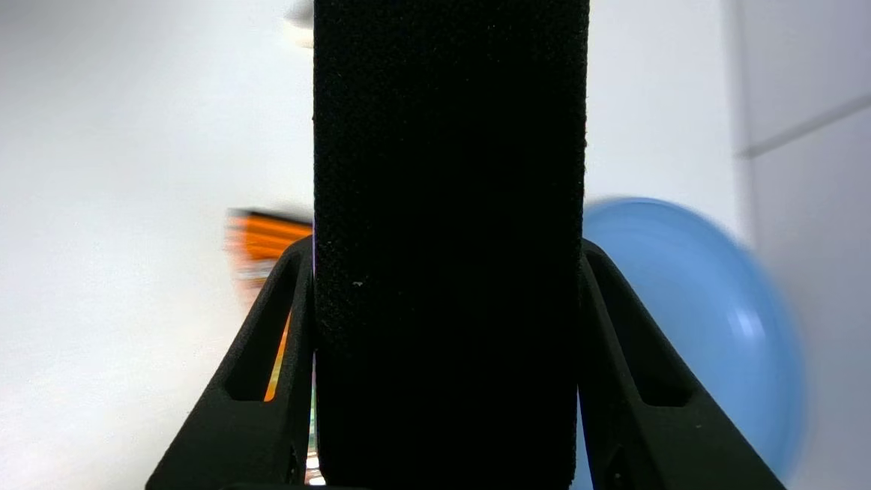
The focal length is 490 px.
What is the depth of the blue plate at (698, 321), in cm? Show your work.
Physical size ≈ 17.7 cm
Edge pixels: (630, 199), (801, 413)
Size in pixels = √((801 − 630)² + (413 − 199)²) = 274 px
Distance from the camera = focal length × physical size / size in pixels = 490 × 17.7 / 274 = 31.7 cm
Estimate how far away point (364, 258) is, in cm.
9.2
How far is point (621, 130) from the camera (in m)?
0.356
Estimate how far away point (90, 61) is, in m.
0.259
